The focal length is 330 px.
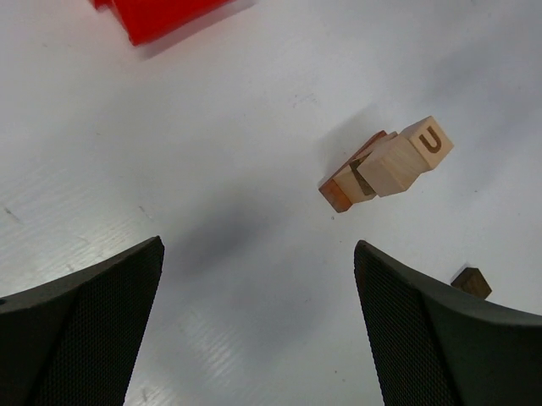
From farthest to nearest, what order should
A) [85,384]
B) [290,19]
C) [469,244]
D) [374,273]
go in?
[469,244] > [290,19] > [374,273] > [85,384]

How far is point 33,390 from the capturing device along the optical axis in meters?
0.072

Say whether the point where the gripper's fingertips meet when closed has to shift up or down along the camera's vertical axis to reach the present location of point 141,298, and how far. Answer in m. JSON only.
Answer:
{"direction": "down", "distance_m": 0.018}

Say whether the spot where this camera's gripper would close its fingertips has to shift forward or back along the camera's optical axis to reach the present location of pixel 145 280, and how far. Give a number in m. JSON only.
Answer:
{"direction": "back", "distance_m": 0.021}

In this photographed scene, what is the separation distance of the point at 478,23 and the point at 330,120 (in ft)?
0.855

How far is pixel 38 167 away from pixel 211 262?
144 mm

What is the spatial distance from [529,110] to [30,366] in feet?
1.759

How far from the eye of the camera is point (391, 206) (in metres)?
0.329

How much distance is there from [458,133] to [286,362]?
30.7 centimetres

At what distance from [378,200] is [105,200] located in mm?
242

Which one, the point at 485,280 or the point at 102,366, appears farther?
the point at 485,280

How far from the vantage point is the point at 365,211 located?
0.318m

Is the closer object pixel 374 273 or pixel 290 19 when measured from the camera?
pixel 374 273

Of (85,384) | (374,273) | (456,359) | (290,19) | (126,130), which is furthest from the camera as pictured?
(290,19)

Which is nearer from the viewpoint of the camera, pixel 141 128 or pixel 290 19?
pixel 141 128

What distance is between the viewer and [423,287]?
90 mm

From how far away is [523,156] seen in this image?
15.76 inches

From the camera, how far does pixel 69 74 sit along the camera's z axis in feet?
0.826

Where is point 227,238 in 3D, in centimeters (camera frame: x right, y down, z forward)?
(-3.5, 2.7, 27.3)

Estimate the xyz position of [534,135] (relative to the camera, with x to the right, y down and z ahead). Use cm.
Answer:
(33.3, -8.7, 41.2)

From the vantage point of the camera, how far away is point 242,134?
11.39 inches

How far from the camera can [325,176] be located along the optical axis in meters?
0.310

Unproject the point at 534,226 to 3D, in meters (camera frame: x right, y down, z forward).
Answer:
(0.316, 0.025, 0.390)

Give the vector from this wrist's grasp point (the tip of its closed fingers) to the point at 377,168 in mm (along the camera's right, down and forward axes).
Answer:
(82, -43, 85)

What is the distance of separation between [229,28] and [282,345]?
11.15 inches

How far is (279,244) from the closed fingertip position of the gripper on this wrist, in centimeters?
13.9

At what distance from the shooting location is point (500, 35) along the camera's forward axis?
1.364 feet
